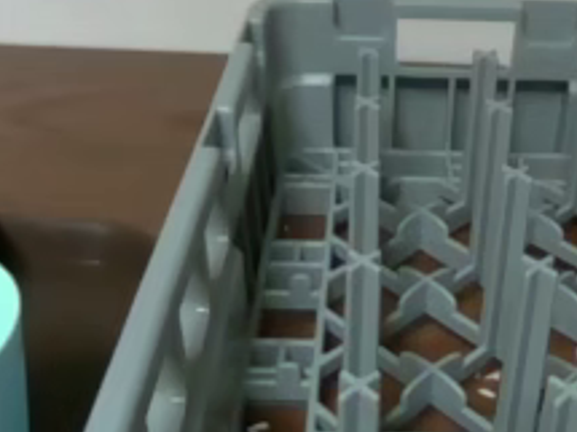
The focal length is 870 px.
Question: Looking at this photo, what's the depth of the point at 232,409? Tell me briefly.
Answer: The depth of the point at 232,409 is 12.1 inches.

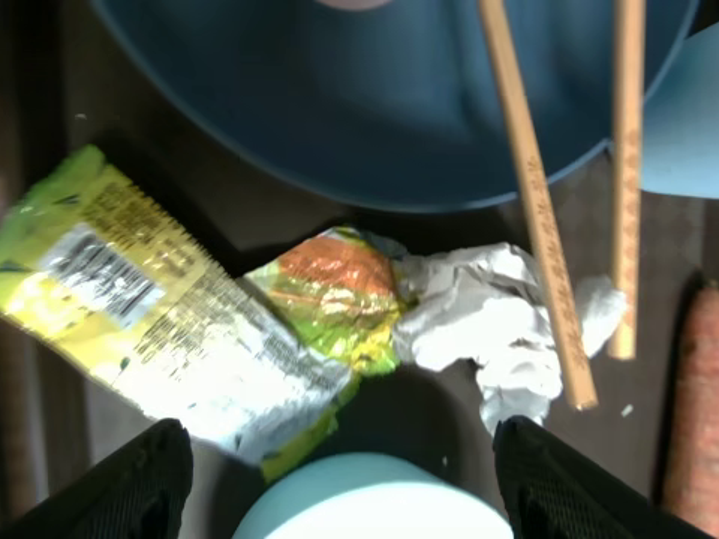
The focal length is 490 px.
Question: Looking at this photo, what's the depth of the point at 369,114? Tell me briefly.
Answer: The depth of the point at 369,114 is 7.2 inches.

